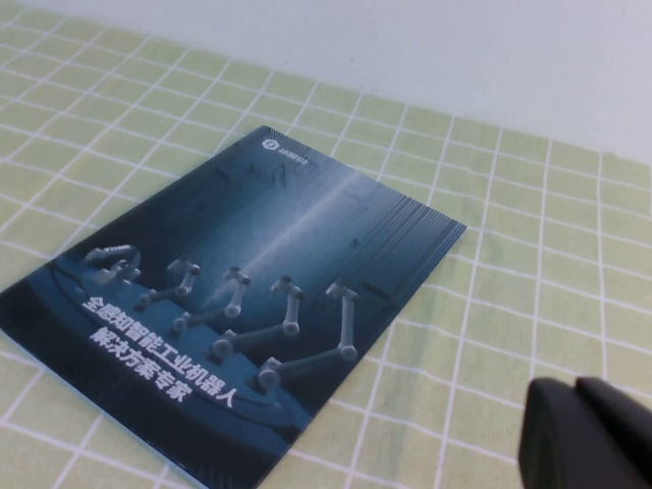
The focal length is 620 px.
Does pixel (x=176, y=123) sit beyond the 410 mm mark from the camera? Write 1 for yes and 0 for no.
1

Depth of pixel (x=196, y=249) from the viewer (millimetres)? Tell me briefly.
Measured from the camera, pixel (x=196, y=249) is 448 mm away.

Tell me the distance from the camera to pixel (x=360, y=137). Give it in millimetres. Tell me briefly.
Judging by eye, pixel (x=360, y=137) is 575 mm from the camera.

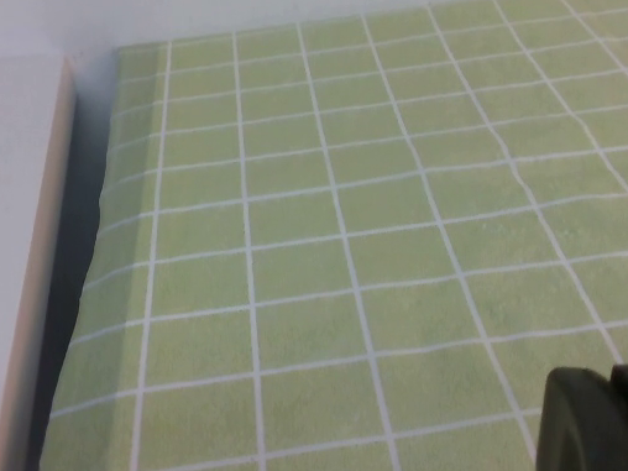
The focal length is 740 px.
Does pixel (x=136, y=79) sit beyond the 400 mm mark from the camera? Write 1 for yes and 0 for no.
1

Depth of pixel (x=396, y=234) from the viewer (millimetres)? Tell me briefly.
Measured from the camera, pixel (x=396, y=234) is 396 mm away.

Tell me the distance from the camera to pixel (x=575, y=303). Give it in millimetres. Tell me briefly.
Judging by eye, pixel (x=575, y=303) is 349 mm from the camera.

